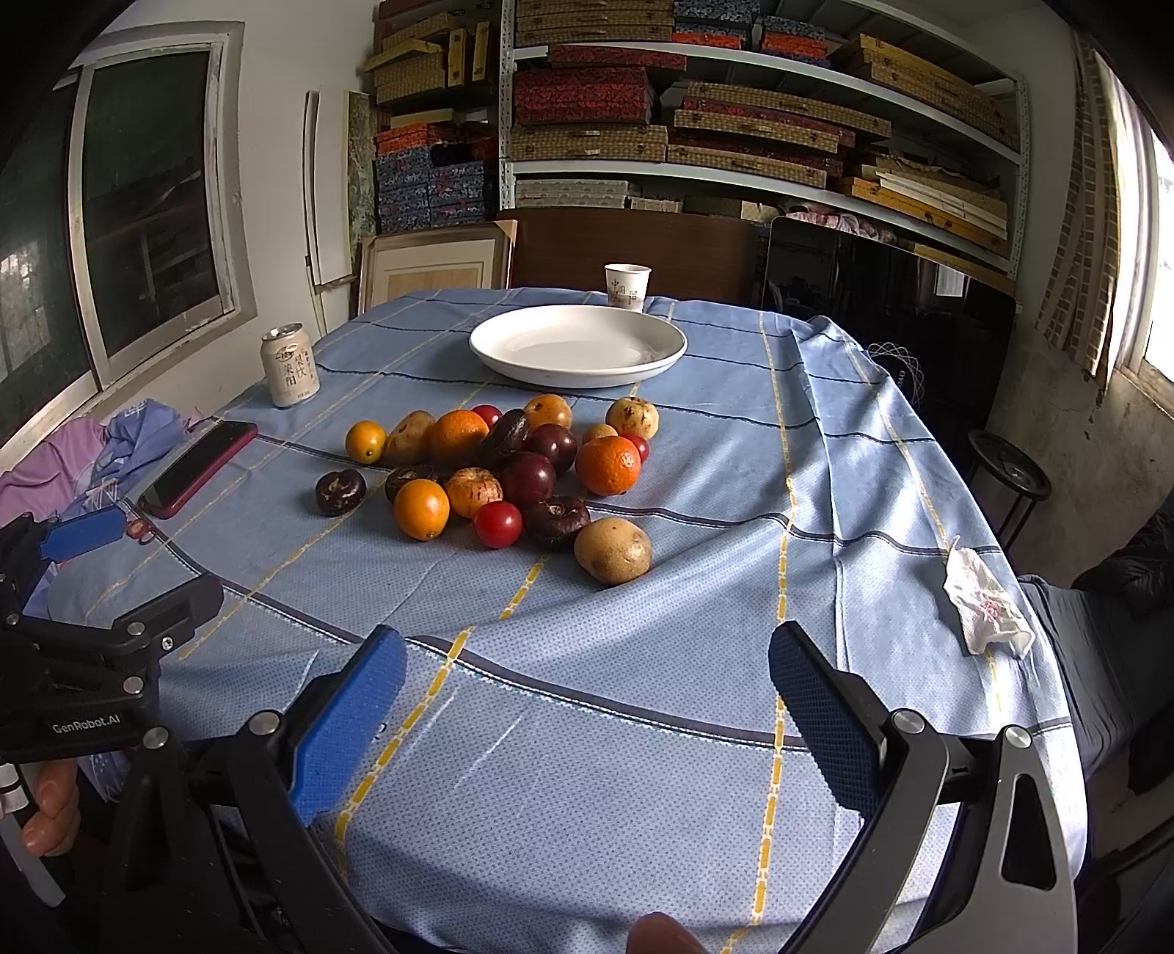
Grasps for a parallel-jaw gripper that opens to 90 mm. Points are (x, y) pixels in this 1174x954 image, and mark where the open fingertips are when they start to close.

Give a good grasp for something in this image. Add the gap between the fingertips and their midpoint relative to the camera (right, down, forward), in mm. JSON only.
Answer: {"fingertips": [[542, 557], [677, 545]], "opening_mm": 82, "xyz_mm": [13, 30, 266]}

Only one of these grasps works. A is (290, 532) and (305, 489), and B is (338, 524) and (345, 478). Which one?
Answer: B

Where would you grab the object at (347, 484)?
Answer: [[312, 505], [375, 489]]

